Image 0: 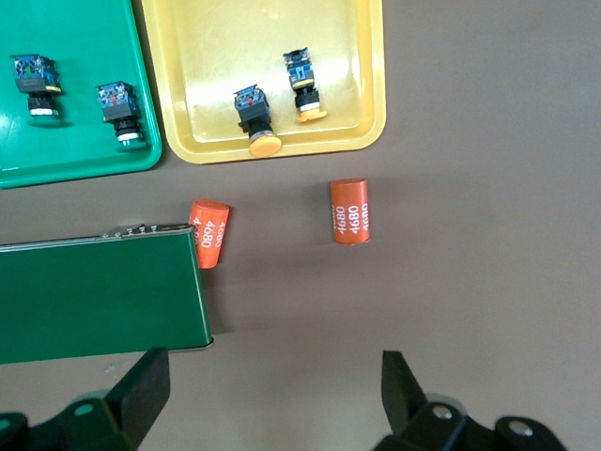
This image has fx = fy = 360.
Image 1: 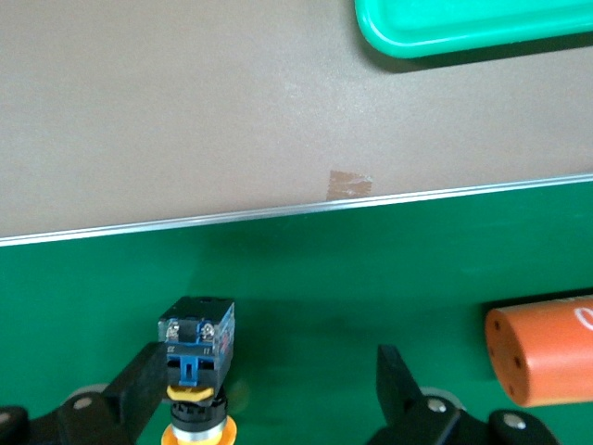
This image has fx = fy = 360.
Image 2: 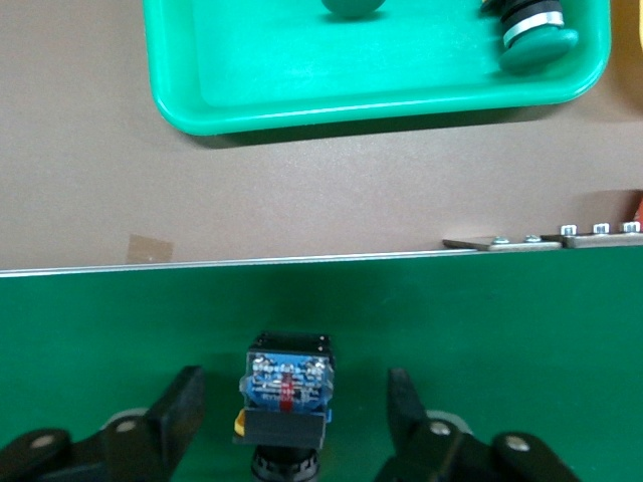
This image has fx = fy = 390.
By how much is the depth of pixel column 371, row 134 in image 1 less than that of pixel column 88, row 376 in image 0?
31.0 centimeters

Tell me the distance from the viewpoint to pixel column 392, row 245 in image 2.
24.3 centimeters

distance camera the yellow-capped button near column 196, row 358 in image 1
16.2 centimeters

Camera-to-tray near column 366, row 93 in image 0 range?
44.1 centimeters

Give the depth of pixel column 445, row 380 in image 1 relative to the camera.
19.5 centimeters

